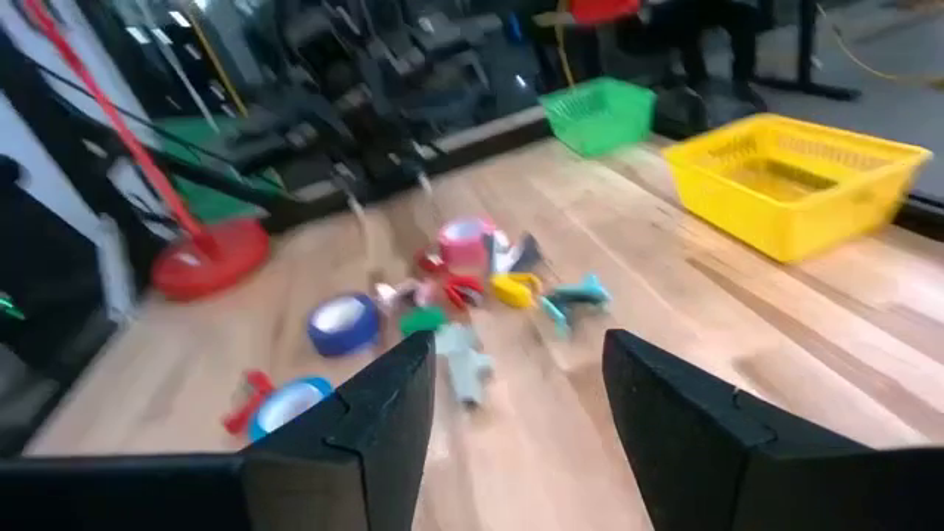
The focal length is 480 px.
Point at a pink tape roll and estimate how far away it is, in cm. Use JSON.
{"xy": [463, 251], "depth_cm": 47.6}
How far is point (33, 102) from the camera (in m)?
0.556
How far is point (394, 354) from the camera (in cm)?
9.0
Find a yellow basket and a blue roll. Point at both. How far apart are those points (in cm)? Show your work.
Yellow basket: pixel (798, 183), depth ≈ 42.0 cm
Blue roll: pixel (345, 317), depth ≈ 41.2 cm
Gap across the image ≈ 41.7 cm
Depth gap = 42.0 - 41.2 = 0.8 cm
Distance = √(gap across the image² + depth gap²) = √(41.7² + 0.8²) = 41.7 cm
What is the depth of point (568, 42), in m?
2.482
